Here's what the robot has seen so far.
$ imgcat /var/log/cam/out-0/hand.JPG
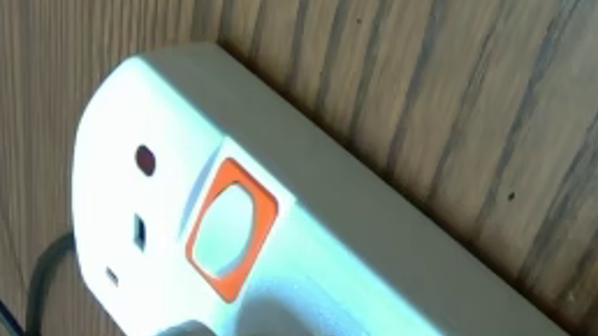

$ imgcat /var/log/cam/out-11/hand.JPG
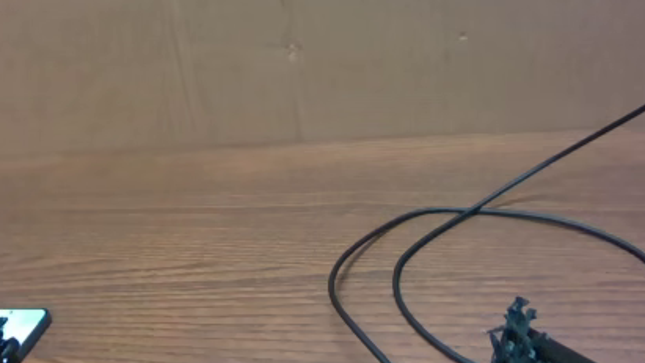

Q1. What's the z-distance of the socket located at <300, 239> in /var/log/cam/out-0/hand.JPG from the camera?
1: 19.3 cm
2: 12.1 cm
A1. 2

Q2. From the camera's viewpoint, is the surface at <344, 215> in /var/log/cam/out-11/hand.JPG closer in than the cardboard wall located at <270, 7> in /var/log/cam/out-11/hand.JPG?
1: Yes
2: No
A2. 1

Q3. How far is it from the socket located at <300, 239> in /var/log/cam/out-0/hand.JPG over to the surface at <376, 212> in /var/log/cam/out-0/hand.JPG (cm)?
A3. 1.3 cm

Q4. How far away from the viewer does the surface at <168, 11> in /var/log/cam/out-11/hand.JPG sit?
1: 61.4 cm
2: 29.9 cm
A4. 1

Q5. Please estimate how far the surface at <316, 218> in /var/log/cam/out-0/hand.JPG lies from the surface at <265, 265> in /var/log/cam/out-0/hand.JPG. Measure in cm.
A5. 1.3 cm

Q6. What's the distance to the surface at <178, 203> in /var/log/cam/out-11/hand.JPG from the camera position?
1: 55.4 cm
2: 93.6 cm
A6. 1

